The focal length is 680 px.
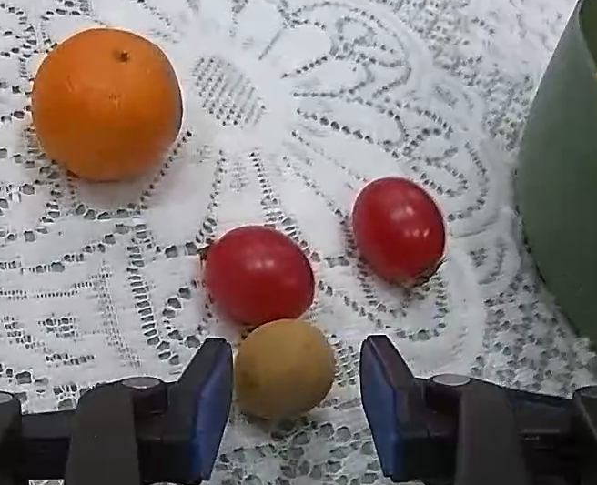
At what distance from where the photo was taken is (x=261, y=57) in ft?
0.911

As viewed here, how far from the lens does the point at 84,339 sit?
176 mm

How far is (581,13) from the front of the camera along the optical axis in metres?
0.251

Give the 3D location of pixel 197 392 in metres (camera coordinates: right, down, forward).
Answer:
(-0.017, 0.026, 0.115)

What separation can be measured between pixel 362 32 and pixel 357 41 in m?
0.011

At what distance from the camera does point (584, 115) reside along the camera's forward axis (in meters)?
0.212

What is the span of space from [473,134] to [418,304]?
11.0 centimetres

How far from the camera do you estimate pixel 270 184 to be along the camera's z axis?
0.236 meters

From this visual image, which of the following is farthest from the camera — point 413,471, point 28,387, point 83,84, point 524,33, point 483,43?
point 524,33

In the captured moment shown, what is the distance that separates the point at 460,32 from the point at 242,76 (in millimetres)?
161

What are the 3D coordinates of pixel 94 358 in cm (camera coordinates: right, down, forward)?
(-5.4, 3.1, 17.4)

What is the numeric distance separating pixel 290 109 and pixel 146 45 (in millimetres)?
78

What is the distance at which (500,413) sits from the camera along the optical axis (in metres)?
0.093

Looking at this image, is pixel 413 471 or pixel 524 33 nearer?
pixel 413 471

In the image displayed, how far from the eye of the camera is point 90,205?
0.202m

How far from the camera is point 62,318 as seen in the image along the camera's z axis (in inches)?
6.96

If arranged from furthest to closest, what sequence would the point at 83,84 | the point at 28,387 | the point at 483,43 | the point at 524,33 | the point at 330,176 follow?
the point at 524,33 → the point at 483,43 → the point at 330,176 → the point at 83,84 → the point at 28,387

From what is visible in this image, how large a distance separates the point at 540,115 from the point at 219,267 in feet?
0.460

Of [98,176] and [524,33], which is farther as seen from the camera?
[524,33]

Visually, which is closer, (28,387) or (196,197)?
(28,387)

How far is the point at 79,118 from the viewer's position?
0.598 feet

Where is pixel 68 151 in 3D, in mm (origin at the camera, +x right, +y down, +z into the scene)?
(-66, -26, 188)

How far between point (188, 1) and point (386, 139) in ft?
0.341
